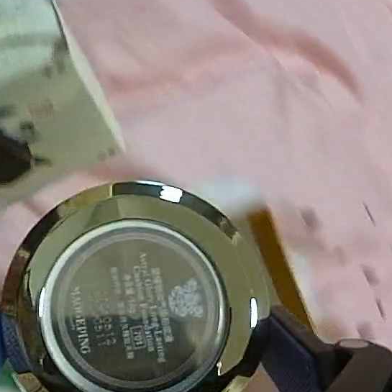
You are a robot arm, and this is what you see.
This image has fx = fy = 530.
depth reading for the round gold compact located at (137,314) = 5.1 inches
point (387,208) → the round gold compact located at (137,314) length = 16.3 inches
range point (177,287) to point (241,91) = 11.1 inches
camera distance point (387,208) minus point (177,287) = 14.2 inches
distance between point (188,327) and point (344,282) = 12.0 inches
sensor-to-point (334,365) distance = 4.1 inches
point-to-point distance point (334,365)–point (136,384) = 1.9 inches
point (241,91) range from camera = 15.5 inches
